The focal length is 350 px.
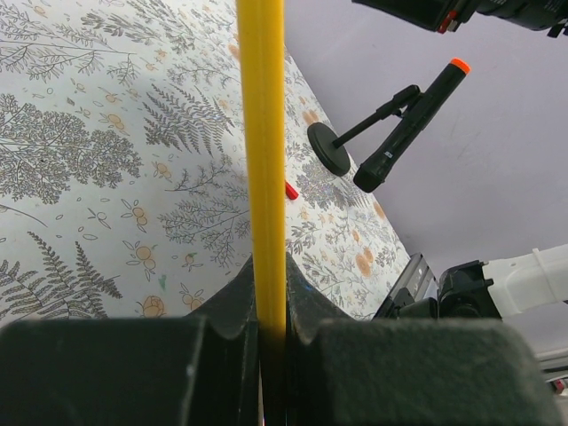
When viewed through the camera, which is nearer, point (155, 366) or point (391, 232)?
point (155, 366)

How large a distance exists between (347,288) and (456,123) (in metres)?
0.442

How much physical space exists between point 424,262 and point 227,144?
1.843 feet

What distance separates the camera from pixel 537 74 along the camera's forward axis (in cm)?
61.4

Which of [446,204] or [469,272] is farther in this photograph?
[446,204]

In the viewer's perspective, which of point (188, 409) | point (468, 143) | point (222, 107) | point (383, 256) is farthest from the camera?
point (468, 143)

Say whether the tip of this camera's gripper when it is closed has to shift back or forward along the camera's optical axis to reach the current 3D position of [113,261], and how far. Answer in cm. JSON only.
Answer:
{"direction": "forward", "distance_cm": 10.1}

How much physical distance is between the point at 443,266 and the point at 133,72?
0.704 metres

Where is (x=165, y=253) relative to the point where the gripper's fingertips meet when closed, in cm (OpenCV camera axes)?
(-9.1, 1.3, 13.7)

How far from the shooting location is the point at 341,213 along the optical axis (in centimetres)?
58.3

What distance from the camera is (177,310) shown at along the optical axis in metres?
0.271

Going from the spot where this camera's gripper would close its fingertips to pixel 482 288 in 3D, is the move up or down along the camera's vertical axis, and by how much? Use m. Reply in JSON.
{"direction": "down", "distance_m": 0.075}

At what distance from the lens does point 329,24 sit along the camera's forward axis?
783mm

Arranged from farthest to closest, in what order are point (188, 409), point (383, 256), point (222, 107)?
point (383, 256) → point (222, 107) → point (188, 409)

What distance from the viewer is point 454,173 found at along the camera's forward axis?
2.337 ft

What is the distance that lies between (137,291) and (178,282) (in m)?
0.037

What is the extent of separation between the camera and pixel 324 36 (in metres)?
0.795

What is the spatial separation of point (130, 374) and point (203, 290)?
276 millimetres

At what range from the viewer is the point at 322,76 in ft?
2.669

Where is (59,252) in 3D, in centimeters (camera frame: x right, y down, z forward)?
(-14.2, 2.4, 22.6)

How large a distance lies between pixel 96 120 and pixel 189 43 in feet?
0.800

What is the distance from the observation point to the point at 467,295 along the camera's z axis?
1.478ft

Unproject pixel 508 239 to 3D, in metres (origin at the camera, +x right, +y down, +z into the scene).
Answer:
(0.463, 0.046, 0.688)

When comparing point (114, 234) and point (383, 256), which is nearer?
point (114, 234)

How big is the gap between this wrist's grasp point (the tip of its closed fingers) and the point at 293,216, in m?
0.319

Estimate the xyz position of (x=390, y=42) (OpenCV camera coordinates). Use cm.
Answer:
(23.8, -36.7, 72.7)

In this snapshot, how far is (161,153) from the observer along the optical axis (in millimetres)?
338
